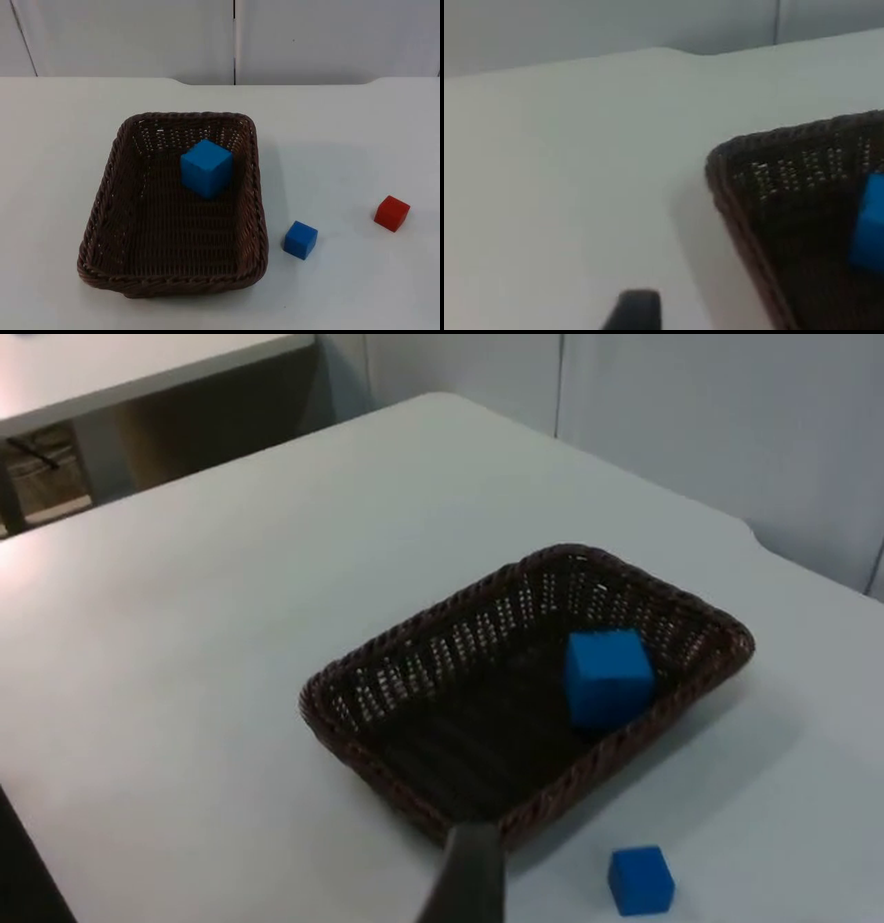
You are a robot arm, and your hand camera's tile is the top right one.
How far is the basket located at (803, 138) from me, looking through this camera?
58.9 centimeters

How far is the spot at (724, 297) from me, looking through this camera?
56.2 centimeters

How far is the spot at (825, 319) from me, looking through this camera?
53.5 centimeters

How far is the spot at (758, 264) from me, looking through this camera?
50.0 centimeters

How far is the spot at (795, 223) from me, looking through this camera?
59.7 centimeters

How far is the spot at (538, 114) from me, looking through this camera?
70.8 centimeters

